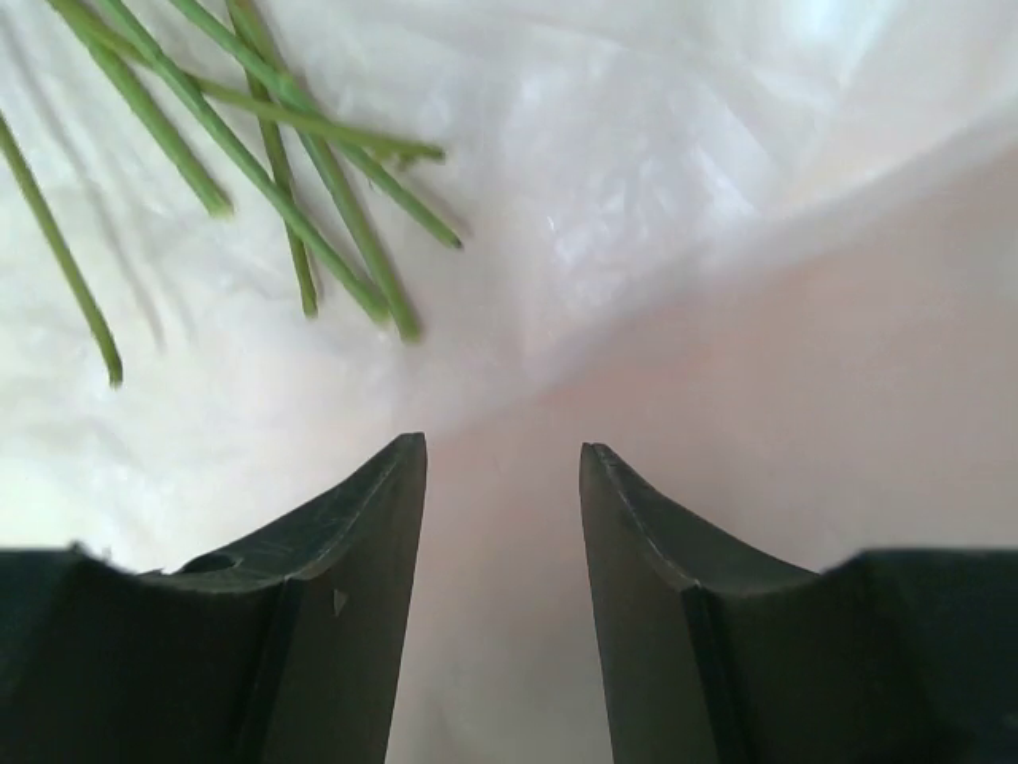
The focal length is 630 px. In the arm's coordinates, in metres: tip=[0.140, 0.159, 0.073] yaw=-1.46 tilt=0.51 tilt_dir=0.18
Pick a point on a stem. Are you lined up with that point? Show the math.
Stem: pixel (23, 175)
Spot straight below the gripper: (510, 372)
Error right in the picture ~ -0.144 m
Error up in the picture ~ 0.061 m
Picture right, in the arm's axes = (cos(yaw), sin(yaw)) = (cos(-1.46), sin(-1.46)) = (0.111, -0.994)
Picture up, in the arm's axes = (-sin(yaw), cos(yaw)) = (0.994, 0.111)
Move = error right * picture right + error up * picture up = -0.144 * (0.111, -0.994) + 0.061 * (0.994, 0.111) = (0.045, 0.150) m
Target = tip + move = (0.140, 0.159) + (0.045, 0.150) = (0.185, 0.309) m
Distance to move = sqrt(0.045**2 + 0.150**2) = 0.157 m
Lined up (within 0.02 m)? 0.157 >= 0.02, so no
